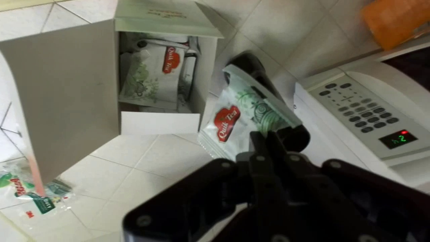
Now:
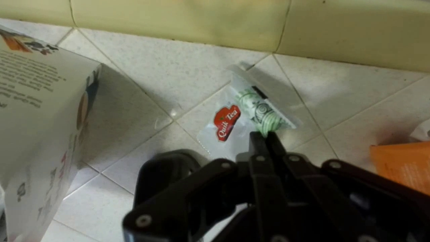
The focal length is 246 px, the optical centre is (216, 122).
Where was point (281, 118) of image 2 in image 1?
moved
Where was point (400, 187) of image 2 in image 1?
on the gripper
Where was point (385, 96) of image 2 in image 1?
out of view
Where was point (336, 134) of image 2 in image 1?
[336, 11]
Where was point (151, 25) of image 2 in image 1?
out of view
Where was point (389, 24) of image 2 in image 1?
out of view
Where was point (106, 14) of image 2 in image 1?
out of view
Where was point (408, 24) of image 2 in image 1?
out of view
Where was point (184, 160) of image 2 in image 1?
[250, 54]
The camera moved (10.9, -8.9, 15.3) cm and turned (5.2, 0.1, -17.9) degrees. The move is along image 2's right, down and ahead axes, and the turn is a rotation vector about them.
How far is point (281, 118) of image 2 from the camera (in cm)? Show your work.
Match in image 1: it moved, so can't triangulate
Depth ~ 16.0 cm
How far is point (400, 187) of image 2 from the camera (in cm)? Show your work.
Match in image 1: it moves with the camera, so can't triangulate
Depth ~ 10.3 cm
